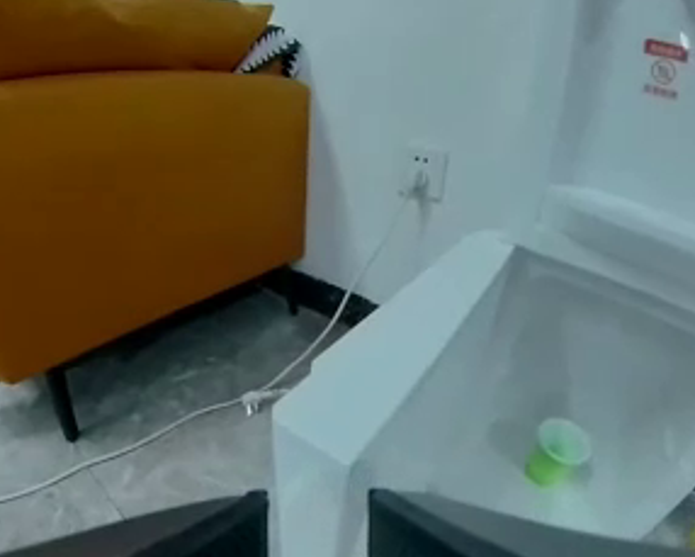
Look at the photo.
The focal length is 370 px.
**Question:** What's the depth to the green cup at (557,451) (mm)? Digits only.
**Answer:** 424

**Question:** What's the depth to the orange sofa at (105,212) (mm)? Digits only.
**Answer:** 442

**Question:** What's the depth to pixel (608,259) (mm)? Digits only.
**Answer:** 258

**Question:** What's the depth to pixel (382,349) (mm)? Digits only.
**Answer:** 147

